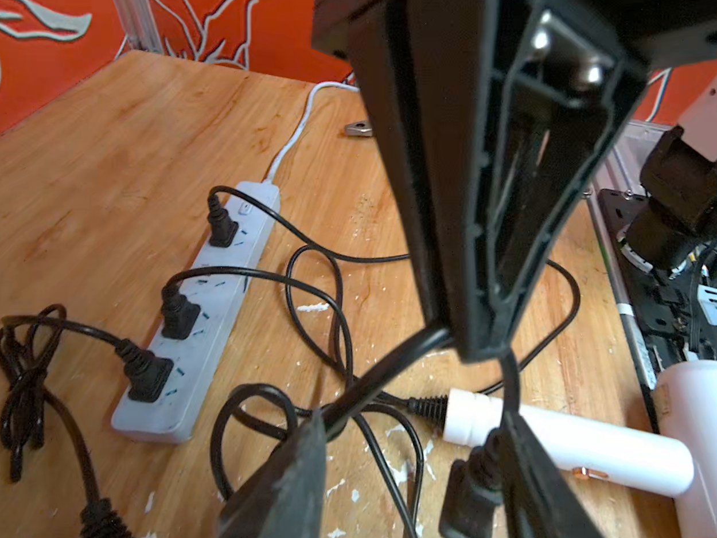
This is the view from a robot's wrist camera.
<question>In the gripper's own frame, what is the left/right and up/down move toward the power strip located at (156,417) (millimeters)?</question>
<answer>The gripper should go 165 mm left and 135 mm down.</answer>
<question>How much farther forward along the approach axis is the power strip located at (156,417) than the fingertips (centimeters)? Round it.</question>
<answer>11 cm from the fingertips.</answer>
